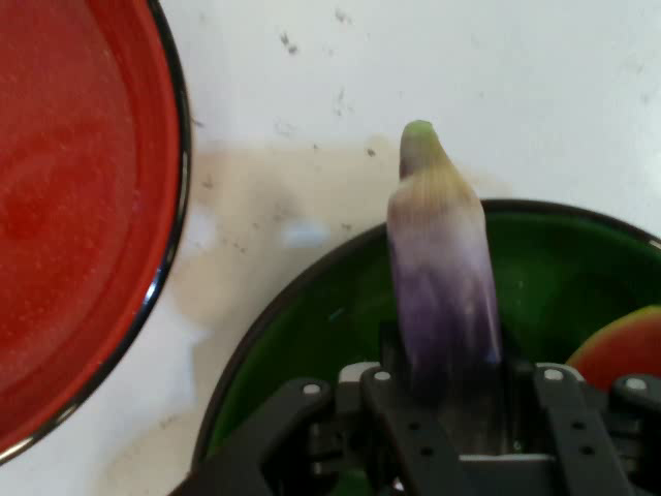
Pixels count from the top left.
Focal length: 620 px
(1) Is the green plate at [298, 341] or the slice at [620, 347] the nearer one?
Solution: the slice
(2) I'm wondering how far the slice at [620, 347] is from the point at [66, 346].
Solution: 0.190 meters
(3) The point at [156, 329] and the eggplant at [444, 279]: distance?
Solution: 0.137 meters
(4) Distance of the eggplant at [444, 279] from camera < 0.2 meters? Write 1 for yes and 0 for no.
Solution: 1
(5) What distance separates the point at [66, 346] from the camera?
Solution: 0.230 meters
